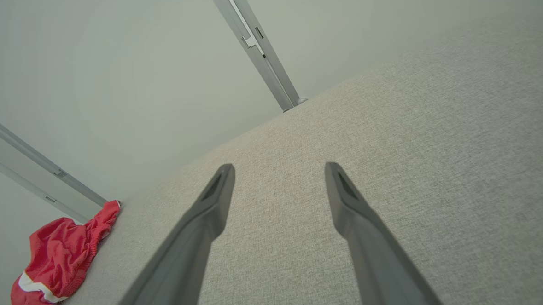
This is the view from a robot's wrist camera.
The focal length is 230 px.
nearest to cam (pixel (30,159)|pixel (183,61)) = pixel (183,61)
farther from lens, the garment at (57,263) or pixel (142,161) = pixel (142,161)
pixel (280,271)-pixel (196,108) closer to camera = pixel (280,271)
